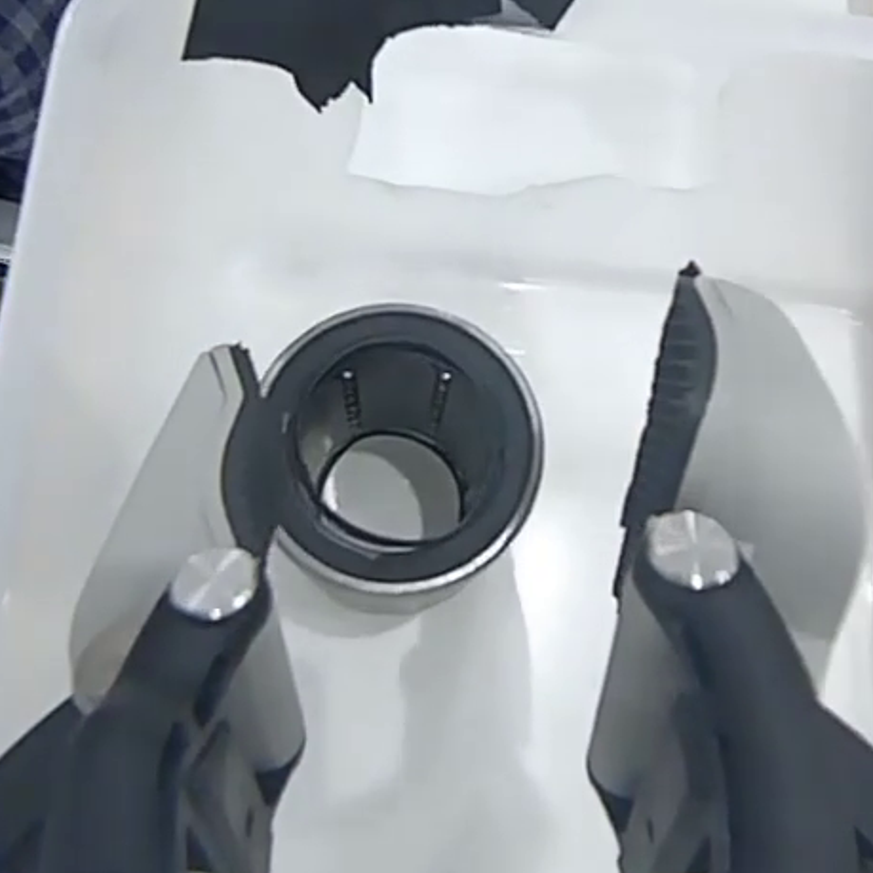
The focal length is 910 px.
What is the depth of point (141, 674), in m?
0.08
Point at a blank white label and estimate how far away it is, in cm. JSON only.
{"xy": [522, 126], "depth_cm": 18.4}
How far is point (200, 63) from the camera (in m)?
0.17
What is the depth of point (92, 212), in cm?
14.5
